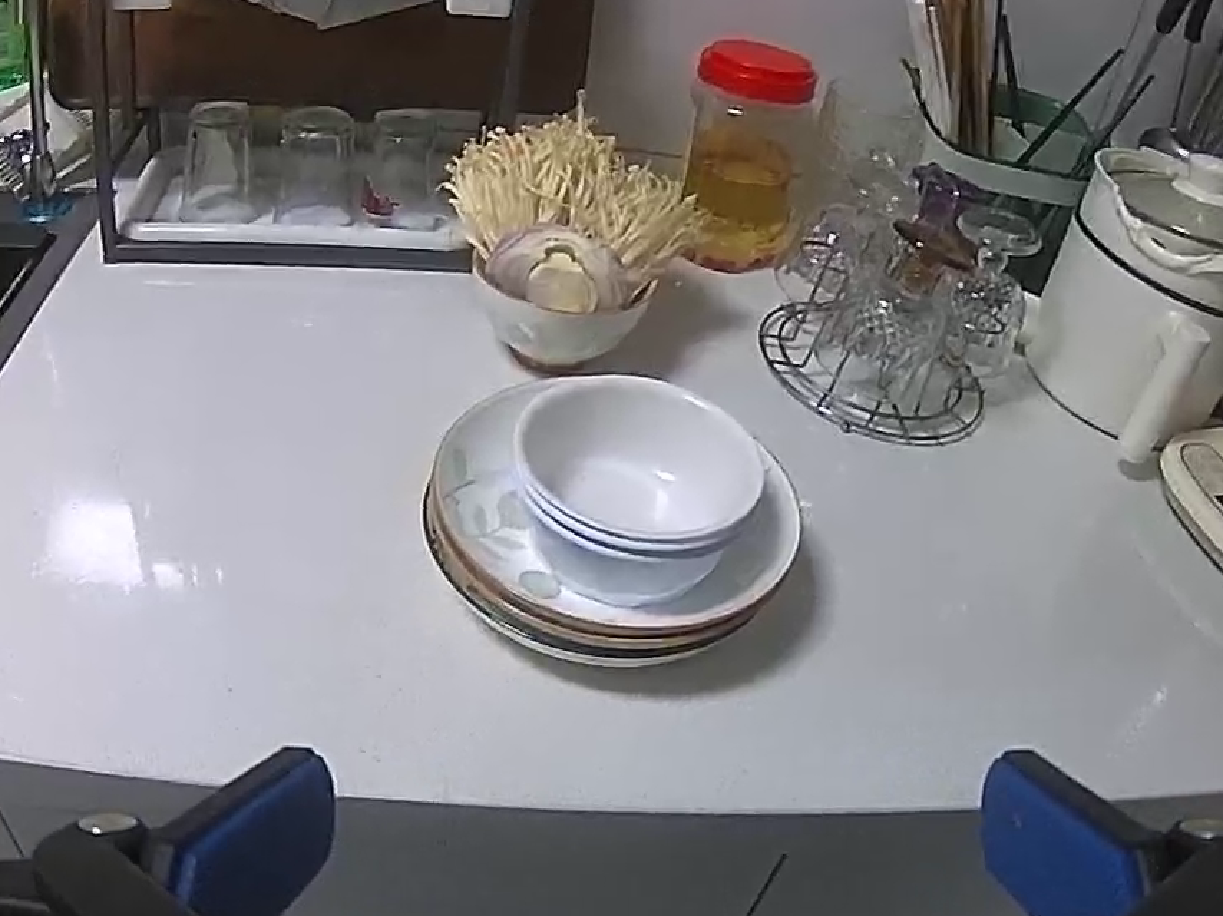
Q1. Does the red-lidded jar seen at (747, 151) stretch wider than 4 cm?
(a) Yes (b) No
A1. (a) Yes

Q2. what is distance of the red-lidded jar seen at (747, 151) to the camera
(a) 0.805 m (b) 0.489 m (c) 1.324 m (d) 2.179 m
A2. (a) 0.805 m

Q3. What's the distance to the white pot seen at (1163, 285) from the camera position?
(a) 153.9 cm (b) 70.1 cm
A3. (b) 70.1 cm

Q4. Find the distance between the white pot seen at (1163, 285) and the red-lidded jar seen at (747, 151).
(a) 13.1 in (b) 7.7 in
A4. (a) 13.1 in

